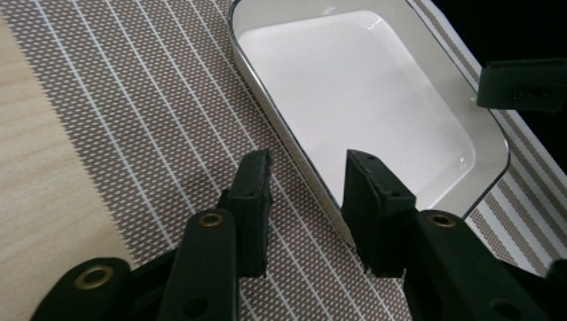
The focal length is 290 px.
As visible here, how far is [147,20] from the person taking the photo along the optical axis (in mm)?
137

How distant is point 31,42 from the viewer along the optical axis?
11.3 cm

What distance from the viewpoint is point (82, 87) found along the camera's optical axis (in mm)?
114

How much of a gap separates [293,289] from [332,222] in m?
0.034

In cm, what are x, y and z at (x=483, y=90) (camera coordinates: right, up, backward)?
(12.0, 4.2, -17.3)

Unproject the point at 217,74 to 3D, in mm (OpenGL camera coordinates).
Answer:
(-32, 42, -142)

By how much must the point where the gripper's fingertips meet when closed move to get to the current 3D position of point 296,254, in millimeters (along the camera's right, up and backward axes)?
(-4, -33, -10)

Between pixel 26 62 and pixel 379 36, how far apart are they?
0.658 feet

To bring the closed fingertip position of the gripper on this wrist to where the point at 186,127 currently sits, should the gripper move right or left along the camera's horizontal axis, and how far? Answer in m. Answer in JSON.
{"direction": "left", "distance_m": 0.052}

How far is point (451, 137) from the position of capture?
0.200m

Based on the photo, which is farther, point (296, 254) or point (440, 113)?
point (440, 113)

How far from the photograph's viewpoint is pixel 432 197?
0.170 m

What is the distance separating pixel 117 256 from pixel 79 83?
0.227 feet

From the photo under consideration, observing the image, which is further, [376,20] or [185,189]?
[376,20]

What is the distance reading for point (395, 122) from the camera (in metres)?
0.181

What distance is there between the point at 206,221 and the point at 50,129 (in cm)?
8.1

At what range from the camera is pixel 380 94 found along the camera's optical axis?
0.185m

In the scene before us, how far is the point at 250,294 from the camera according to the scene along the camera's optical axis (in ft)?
0.363

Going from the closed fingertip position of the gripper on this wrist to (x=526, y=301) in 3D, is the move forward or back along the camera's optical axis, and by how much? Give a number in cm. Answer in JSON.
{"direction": "back", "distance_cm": 6.8}

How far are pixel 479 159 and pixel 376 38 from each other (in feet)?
0.363

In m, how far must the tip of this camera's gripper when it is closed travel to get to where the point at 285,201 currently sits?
0.022

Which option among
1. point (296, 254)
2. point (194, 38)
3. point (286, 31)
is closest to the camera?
point (296, 254)

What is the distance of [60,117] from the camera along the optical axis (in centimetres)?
10.7

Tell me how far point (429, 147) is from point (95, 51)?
189 mm

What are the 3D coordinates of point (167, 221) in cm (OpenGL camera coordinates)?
(-4.4, -2.3, -10.9)

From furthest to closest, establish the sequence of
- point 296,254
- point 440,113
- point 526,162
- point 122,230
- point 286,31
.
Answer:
point 526,162
point 440,113
point 286,31
point 296,254
point 122,230

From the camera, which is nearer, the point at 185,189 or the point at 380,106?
the point at 185,189
